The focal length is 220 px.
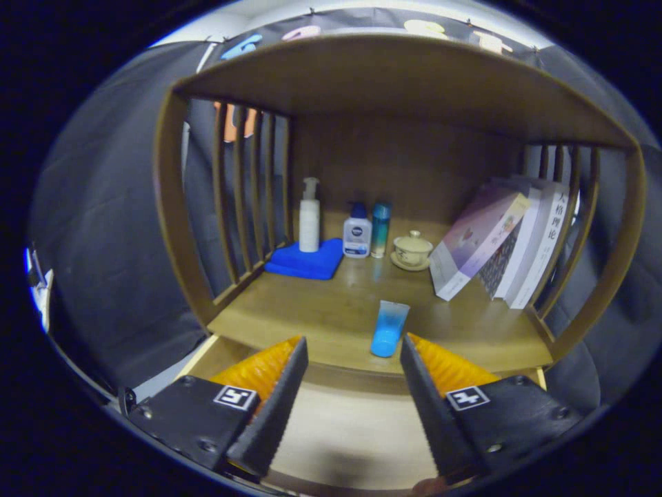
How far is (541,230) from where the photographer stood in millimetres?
229

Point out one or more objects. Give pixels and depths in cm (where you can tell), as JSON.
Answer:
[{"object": "folded blue cloth", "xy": [307, 261], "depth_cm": 42.5}, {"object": "saucer", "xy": [418, 268], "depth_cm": 42.8}, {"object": "small white-and-blue bottle", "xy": [357, 234], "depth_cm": 47.1}, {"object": "blue tube", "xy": [388, 328], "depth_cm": 25.0}, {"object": "white pump bottle", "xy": [309, 217], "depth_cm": 47.7}, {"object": "wooden top board", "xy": [394, 76]}]

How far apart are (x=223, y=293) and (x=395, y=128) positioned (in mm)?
486

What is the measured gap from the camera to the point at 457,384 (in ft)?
0.22

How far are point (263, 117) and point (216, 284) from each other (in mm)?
1093

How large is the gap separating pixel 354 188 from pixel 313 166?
0.362 feet

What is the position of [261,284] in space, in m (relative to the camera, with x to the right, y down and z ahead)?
(-0.132, 0.074, 0.395)

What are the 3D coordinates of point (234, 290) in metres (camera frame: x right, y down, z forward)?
(-0.166, 0.081, 0.346)

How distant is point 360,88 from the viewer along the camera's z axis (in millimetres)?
230

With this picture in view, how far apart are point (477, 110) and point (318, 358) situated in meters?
0.47

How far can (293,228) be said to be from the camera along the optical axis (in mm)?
551

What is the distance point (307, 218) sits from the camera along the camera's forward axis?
0.48m

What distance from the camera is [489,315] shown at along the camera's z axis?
287 mm

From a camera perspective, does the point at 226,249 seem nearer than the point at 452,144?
Yes

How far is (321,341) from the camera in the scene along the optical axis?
26.9 cm

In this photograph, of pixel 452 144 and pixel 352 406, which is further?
pixel 452 144

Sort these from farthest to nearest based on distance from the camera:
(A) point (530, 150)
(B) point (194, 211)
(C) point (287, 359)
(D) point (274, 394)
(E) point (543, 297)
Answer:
(B) point (194, 211)
(A) point (530, 150)
(E) point (543, 297)
(C) point (287, 359)
(D) point (274, 394)

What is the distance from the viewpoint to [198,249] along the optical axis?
1.03m
